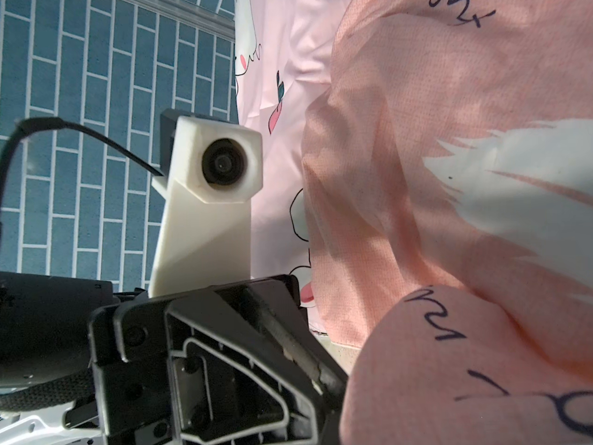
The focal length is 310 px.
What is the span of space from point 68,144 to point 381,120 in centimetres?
72.8

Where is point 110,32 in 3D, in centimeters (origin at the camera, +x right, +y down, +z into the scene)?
(-38.5, -37.1, 74.9)

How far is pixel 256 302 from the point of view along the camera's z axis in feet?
0.47

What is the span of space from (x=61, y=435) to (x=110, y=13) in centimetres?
75.0

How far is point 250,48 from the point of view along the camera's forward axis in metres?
0.52

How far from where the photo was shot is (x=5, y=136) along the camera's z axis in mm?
681

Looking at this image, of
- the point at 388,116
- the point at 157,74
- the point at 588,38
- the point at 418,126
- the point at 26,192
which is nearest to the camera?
the point at 588,38

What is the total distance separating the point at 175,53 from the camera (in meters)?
0.80

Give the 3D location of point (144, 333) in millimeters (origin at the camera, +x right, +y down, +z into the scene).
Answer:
(-61, 43, 135)

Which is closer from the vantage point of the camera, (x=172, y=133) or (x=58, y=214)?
(x=172, y=133)

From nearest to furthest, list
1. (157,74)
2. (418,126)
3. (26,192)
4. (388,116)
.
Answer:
(418,126), (388,116), (26,192), (157,74)

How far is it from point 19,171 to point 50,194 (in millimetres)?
58

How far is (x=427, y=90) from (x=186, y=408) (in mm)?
193

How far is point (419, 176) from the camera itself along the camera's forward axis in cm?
18.3

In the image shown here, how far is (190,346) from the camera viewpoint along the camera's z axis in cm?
12.8

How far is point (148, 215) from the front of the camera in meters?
0.78

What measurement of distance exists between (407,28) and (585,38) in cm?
10.9

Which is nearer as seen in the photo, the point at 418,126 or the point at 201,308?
the point at 201,308

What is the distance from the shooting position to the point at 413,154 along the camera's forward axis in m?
0.19

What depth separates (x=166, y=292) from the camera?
148 millimetres

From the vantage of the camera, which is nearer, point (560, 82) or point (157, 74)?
point (560, 82)

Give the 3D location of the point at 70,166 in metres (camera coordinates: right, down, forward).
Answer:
(-0.456, -0.103, 0.721)

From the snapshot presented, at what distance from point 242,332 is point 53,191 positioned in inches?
29.64
